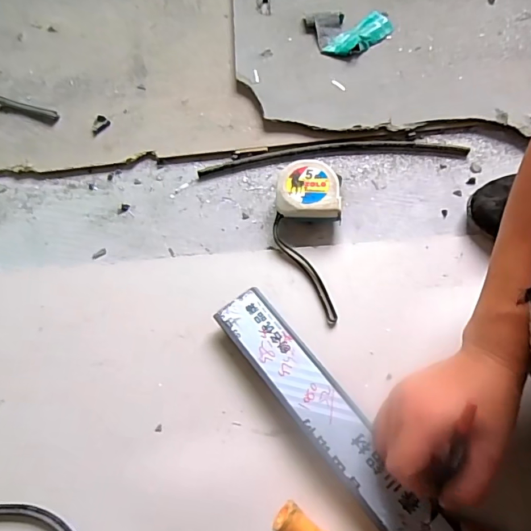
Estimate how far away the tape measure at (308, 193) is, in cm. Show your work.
Endpoints: (276, 190), (340, 190)
Actual size ≈ 7.0 cm
Size in pixels = 340 - 276 = 64 px
Focal length ≈ 450 px
Distance = focal length * actual size / size in pixels = 450 * 7.0 / 64 = 49.2 cm
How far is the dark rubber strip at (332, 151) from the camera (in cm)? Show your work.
Endpoints: (197, 172), (470, 148)
Actual size ≈ 31.8 cm
Size in pixels = sqrt((470 - 197)^2 + (172 - 148)^2) = 274 px
Distance = focal length * actual size / size in pixels = 450 * 31.8 / 274 = 52.2 cm
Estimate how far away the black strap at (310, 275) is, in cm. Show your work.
Endpoints: (273, 221), (336, 322)
Actual size ≈ 12.4 cm
Size in pixels = sqrt((336 - 273)^2 + (322 - 221)^2) = 119 px
Distance = focal length * actual size / size in pixels = 450 * 12.4 / 119 = 46.9 cm
